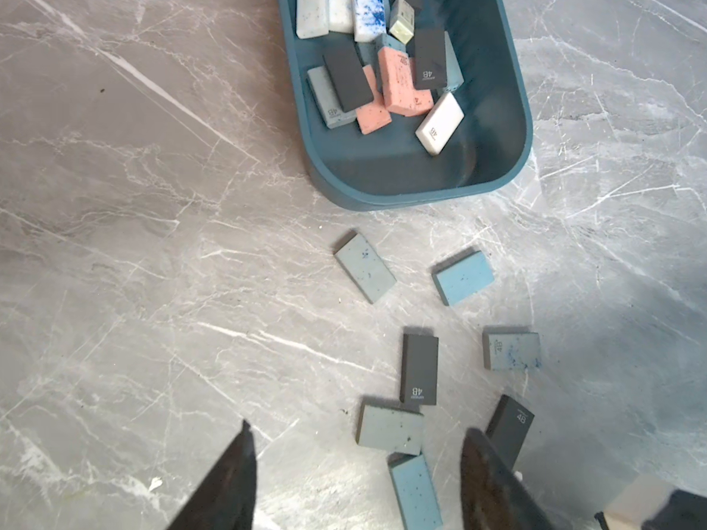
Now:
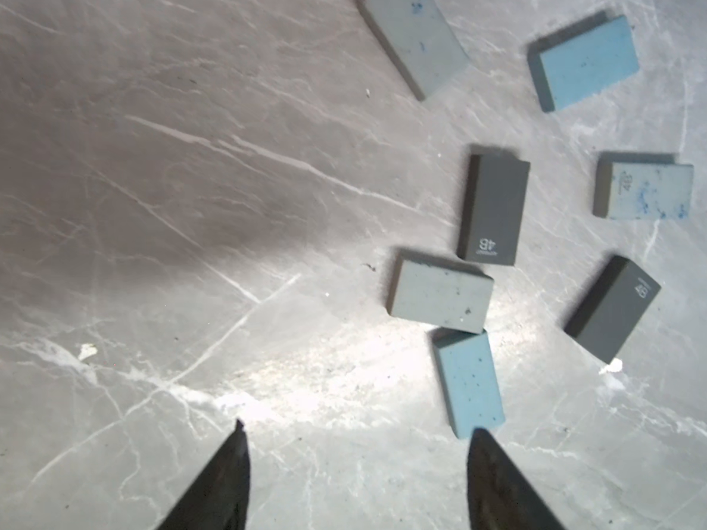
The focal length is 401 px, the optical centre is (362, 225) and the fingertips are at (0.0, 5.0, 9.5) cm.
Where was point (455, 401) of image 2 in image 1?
[406, 509]
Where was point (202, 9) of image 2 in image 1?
[247, 260]
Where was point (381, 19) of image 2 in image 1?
[346, 262]
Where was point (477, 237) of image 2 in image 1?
[410, 387]
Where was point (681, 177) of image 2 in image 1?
[532, 341]
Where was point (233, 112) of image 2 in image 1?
[261, 317]
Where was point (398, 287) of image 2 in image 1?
[362, 424]
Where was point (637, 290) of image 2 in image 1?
[519, 418]
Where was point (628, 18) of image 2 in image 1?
[486, 250]
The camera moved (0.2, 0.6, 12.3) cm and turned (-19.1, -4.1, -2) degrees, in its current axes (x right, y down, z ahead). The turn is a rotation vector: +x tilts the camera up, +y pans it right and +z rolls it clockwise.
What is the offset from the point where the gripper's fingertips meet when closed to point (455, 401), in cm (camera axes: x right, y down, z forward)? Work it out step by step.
In image 1: (406, 509)
Lens distortion: small, but non-square pixels can throw off triangulation
Depth ~ 18.5 cm
Right of the camera ~ 4.3 cm
Down from the camera ~ 7.6 cm
From the fingertips = (right, down, depth) - fingertips = (4.3, 7.6, 18.5) - (0.0, 5.0, 9.5) = (4.3, 2.6, 9.0) cm
Would the fingertips close on that exact spot? no
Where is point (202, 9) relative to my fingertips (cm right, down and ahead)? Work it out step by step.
In image 1: (247, 260)
Lens distortion: small, but non-square pixels can throw off triangulation
Depth ~ 15.7 cm
Right of the camera ~ -6.2 cm
Down from the camera ~ -7.9 cm
From the fingertips = (right, down, depth) - fingertips = (-6.2, -7.9, 15.7) - (0.0, 5.0, 9.5) = (-6.2, -12.9, 6.2) cm
Would the fingertips close on that exact spot? no
